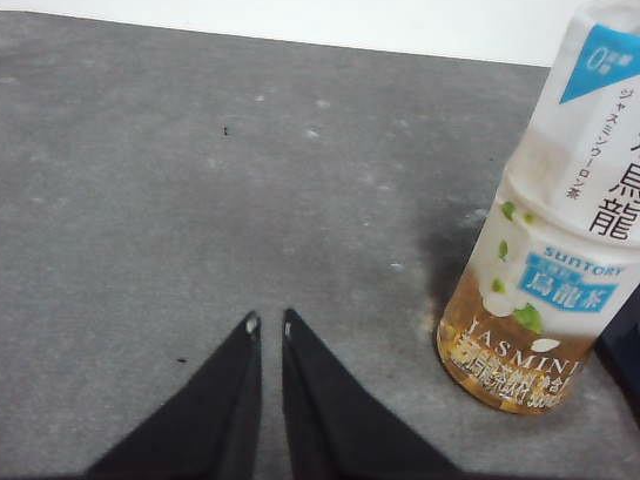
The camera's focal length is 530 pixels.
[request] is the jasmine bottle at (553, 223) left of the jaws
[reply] no
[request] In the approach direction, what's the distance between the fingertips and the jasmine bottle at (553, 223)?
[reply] 7.8 centimetres
